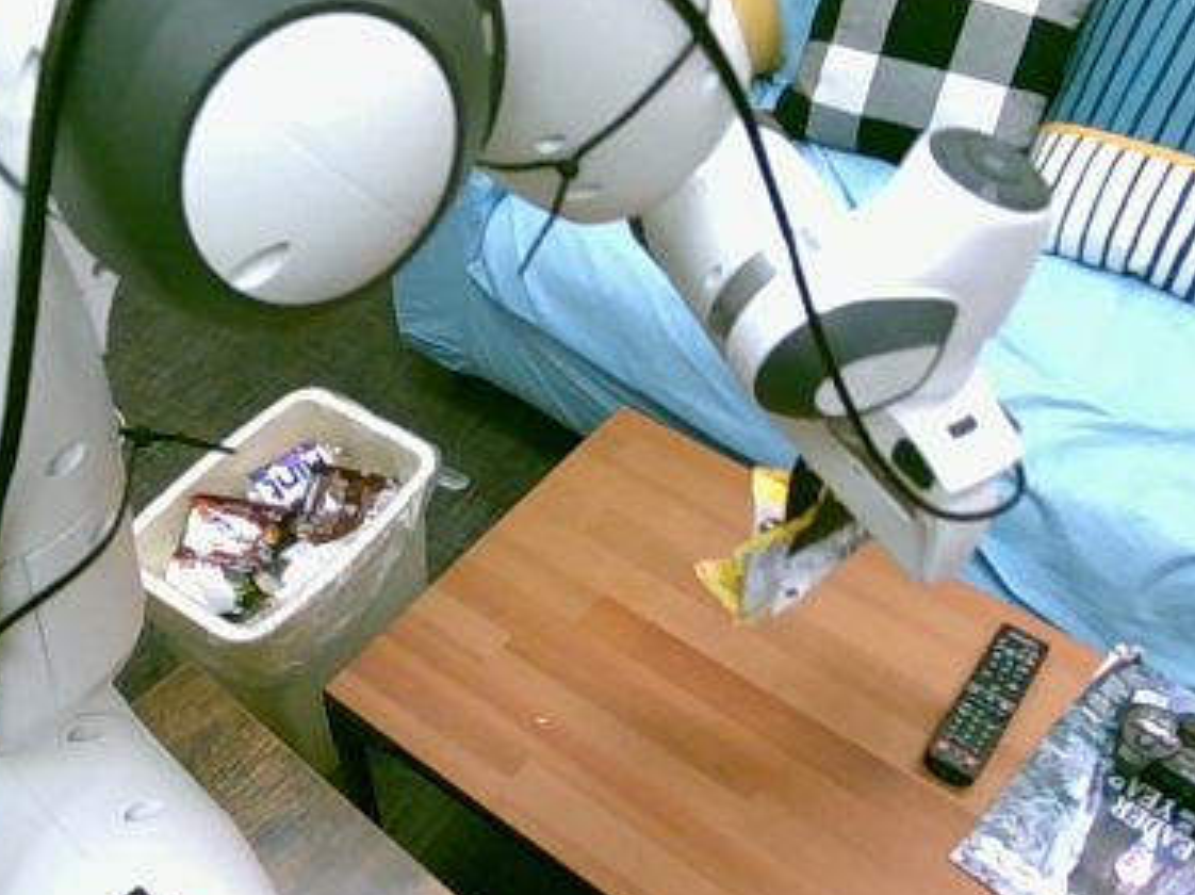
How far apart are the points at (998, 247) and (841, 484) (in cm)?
21.5
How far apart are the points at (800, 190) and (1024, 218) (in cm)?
10.8
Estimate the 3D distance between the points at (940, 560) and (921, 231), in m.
0.22
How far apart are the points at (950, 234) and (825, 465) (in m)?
0.22
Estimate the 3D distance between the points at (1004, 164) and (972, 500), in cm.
19.8
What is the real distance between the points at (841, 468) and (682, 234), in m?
0.22
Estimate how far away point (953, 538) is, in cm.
72.0
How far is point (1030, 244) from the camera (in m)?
0.62
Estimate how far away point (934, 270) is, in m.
0.61
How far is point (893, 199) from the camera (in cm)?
60.5
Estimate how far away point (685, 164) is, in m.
0.44
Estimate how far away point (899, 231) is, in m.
0.60
